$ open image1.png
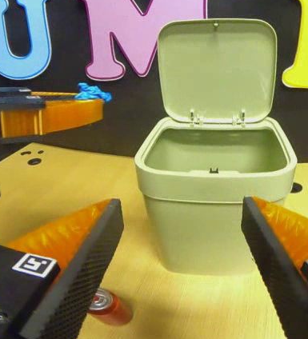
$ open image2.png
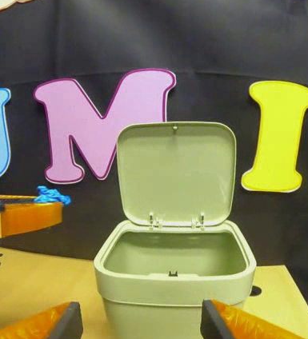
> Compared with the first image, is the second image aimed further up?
yes
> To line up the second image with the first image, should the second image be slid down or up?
up
